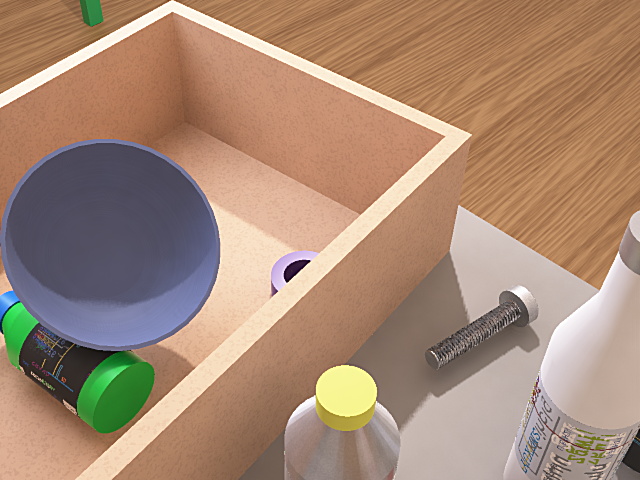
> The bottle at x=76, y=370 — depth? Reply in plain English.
That's 52.7 cm.
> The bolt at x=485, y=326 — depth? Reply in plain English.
That's 60.3 cm.
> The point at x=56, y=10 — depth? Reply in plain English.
That's 242.2 cm.
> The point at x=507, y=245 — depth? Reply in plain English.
That's 69.1 cm.
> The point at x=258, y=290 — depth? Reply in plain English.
That's 64.5 cm.
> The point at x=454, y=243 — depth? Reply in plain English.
That's 69.1 cm.
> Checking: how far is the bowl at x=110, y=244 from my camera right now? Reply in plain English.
That's 58.3 cm.
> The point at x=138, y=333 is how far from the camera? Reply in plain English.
It's roughly 55.2 cm from the lens.
